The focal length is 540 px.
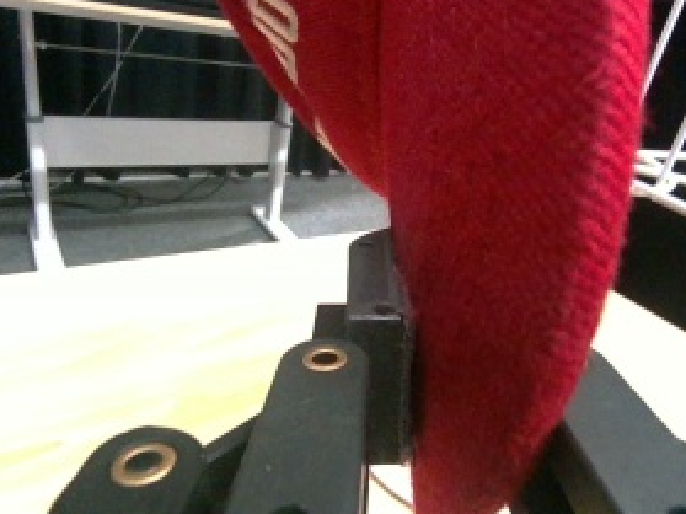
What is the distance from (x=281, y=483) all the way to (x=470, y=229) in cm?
3.5

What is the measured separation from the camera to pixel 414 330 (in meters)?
0.084

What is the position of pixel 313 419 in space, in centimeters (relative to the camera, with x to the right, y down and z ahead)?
(-0.3, 1.9, 6.3)

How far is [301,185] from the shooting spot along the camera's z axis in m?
2.357

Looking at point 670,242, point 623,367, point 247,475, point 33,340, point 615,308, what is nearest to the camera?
point 247,475

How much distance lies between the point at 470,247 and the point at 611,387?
0.027m

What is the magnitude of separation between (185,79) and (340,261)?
4.838 feet

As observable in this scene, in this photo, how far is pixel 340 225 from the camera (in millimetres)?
2049

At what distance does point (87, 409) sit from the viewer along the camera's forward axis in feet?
1.077

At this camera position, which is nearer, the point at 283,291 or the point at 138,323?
the point at 138,323

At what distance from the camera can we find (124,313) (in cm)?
41.8

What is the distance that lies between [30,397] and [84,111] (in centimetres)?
160.3

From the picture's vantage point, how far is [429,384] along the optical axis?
81mm

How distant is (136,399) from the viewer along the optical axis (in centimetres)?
34.1

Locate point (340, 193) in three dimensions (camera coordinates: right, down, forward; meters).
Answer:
(-0.008, -0.282, 2.367)

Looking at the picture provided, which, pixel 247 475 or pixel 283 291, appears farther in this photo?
pixel 283 291

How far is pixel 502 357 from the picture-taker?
0.062 m
